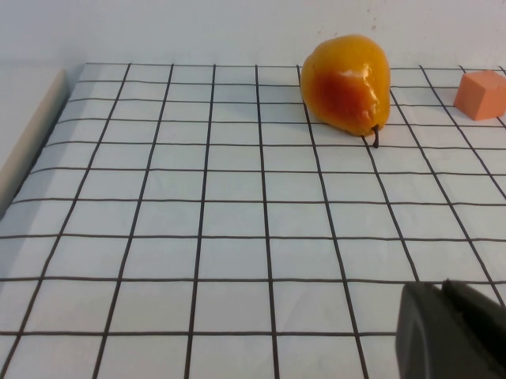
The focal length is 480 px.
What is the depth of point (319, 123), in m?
0.480
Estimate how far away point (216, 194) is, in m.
0.390
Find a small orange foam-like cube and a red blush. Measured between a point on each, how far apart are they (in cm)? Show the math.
Small orange foam-like cube: at (481, 94), depth ≈ 47.9 cm
Red blush: at (346, 83), depth ≈ 42.6 cm
Gap across the image ≈ 14.2 cm
Depth gap = 47.9 - 42.6 = 5.3 cm
Total distance = √(gap across the image² + depth gap²) = √(14.2² + 5.3²) = 15.2 cm
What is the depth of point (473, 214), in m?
0.384
